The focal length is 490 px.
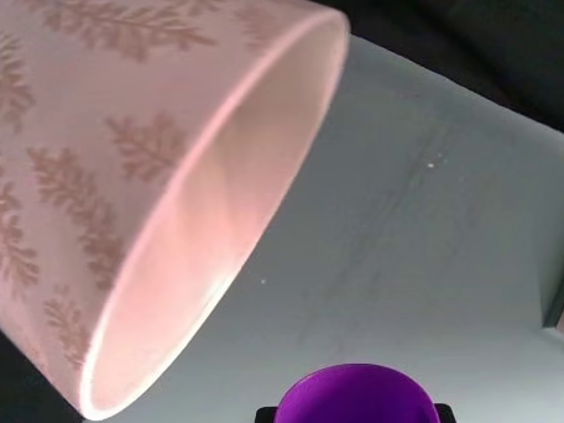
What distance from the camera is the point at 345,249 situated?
77.9 centimetres

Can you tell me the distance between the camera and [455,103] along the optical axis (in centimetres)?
86.9

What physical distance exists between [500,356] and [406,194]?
30.3cm

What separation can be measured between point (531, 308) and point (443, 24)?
0.486 metres

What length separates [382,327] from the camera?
0.744m

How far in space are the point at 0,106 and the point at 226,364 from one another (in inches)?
26.32

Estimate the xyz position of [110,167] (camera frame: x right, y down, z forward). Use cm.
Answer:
(-3.0, -0.8, 8.9)

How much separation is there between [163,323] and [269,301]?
0.578 metres

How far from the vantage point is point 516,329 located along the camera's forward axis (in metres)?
0.751

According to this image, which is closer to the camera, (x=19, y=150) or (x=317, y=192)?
(x=19, y=150)

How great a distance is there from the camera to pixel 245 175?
20.6 centimetres

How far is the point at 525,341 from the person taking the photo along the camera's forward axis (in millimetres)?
745

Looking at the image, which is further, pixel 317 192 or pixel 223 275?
pixel 317 192

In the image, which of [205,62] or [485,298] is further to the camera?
[485,298]

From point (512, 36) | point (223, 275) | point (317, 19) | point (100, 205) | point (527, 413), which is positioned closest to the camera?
point (100, 205)

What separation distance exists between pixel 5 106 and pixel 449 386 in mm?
753

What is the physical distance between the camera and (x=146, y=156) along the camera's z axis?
0.286ft

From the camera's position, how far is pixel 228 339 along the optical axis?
0.731m

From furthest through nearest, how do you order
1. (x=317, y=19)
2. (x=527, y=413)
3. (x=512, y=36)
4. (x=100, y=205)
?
(x=512, y=36), (x=527, y=413), (x=317, y=19), (x=100, y=205)

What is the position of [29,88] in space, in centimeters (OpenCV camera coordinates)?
(-4.9, -2.4, 9.9)

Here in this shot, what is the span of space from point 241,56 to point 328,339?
685 millimetres

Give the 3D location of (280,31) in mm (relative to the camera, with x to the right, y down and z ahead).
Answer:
(0, -35, 99)

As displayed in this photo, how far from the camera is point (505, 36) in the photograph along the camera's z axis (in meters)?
0.774
